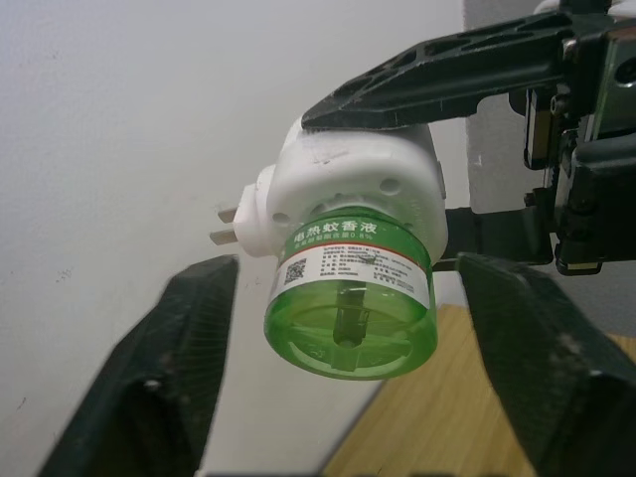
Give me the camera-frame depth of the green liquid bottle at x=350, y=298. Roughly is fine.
~8 cm.
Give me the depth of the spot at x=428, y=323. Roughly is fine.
~9 cm.
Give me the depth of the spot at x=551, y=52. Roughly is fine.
~9 cm.
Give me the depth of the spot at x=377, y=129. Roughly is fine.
~10 cm.
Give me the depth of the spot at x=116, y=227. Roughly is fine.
~24 cm.
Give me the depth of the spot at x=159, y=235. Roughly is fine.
~26 cm.
